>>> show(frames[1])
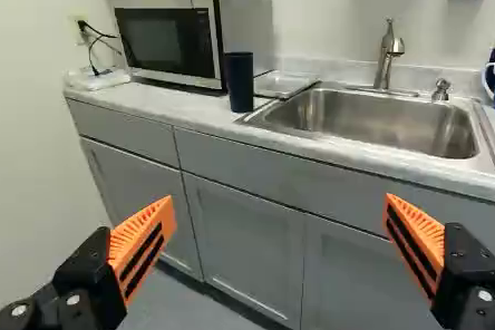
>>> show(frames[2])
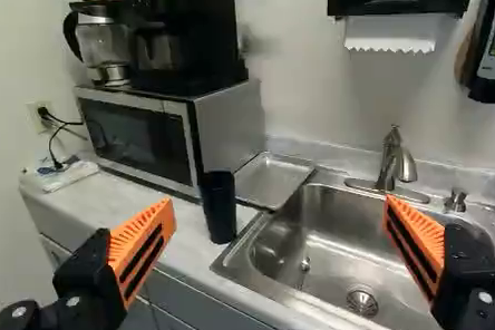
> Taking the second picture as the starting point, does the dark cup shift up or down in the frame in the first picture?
up
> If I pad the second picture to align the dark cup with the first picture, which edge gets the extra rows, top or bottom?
bottom
